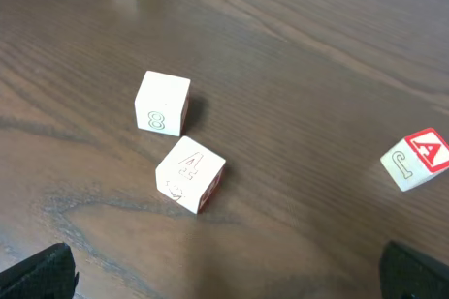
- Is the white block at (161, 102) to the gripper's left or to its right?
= left
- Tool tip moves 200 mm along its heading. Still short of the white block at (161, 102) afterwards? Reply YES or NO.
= NO.
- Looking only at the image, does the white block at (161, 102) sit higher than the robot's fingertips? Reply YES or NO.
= YES.
